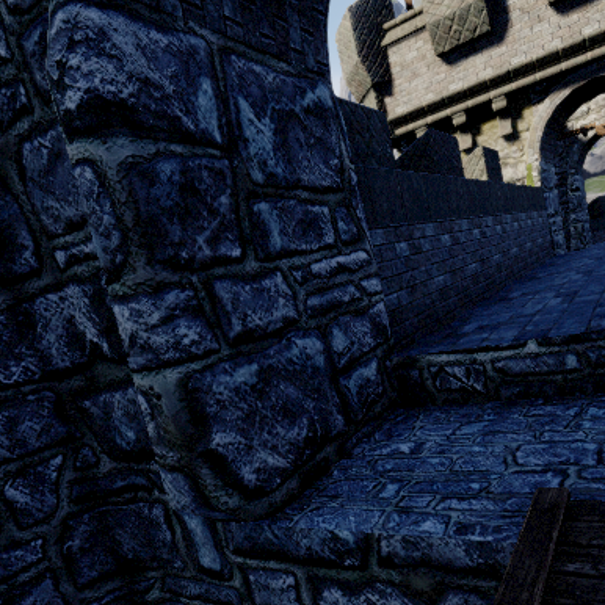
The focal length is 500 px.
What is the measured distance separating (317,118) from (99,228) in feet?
6.74

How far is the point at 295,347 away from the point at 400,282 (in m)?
1.90

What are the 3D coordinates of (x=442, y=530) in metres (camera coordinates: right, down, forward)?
(0.68, 1.10, 2.24)

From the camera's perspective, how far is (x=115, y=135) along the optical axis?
2625 mm

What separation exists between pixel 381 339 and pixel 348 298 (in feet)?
1.85

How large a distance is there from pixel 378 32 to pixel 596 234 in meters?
13.2

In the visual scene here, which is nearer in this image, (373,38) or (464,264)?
(464,264)

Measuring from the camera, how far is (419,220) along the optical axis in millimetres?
5500

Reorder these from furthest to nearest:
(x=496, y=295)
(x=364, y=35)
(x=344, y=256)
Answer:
1. (x=364, y=35)
2. (x=496, y=295)
3. (x=344, y=256)

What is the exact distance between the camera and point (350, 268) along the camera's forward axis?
4.07 meters

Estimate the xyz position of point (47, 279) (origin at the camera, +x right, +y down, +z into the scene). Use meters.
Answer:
(-1.63, -0.11, 3.49)

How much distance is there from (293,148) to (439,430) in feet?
7.47

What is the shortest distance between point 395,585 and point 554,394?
2017mm

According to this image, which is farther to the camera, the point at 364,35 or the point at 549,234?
the point at 364,35

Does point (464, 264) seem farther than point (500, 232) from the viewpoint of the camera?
No

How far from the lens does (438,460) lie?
3045mm

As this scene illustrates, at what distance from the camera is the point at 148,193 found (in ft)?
8.74

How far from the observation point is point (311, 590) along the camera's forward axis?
2.72 metres

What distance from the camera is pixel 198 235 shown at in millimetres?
2845

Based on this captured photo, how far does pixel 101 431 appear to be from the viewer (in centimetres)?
352

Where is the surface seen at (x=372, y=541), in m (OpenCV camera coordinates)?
(0.36, 1.23, 2.41)

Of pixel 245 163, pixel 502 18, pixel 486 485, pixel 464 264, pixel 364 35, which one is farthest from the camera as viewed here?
pixel 364 35

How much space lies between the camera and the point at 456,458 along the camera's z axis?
2990 millimetres
